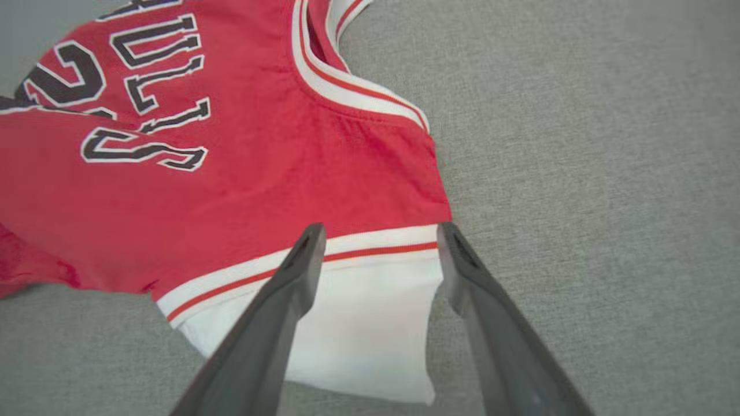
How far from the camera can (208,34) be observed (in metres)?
0.185

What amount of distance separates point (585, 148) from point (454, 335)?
0.125 m

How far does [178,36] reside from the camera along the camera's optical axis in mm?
185

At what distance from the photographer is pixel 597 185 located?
0.149 meters

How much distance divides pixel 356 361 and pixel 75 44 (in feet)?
0.894

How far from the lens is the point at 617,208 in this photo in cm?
14.5

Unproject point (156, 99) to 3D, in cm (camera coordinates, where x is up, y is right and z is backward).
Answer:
(7.1, -13.8, -18.2)

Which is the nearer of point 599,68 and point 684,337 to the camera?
point 684,337

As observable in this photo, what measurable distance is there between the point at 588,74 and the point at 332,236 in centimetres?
18.3

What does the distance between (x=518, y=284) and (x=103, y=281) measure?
8.93 inches

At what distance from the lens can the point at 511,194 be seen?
0.503 ft

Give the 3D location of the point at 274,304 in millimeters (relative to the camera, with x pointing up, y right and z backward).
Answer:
(-25, -24, -73)

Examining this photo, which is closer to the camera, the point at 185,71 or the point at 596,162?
the point at 596,162

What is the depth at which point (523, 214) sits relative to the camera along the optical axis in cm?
15.0

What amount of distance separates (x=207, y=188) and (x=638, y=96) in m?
0.260

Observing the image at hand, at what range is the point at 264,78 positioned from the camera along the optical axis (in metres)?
0.181

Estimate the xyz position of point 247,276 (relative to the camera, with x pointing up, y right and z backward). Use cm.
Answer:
(-3.6, -6.3, -15.0)

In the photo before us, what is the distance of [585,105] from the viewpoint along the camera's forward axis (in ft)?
0.537

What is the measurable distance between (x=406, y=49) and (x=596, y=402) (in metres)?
0.222

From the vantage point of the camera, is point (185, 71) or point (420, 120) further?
point (185, 71)

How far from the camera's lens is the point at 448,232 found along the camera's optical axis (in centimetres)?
9.7
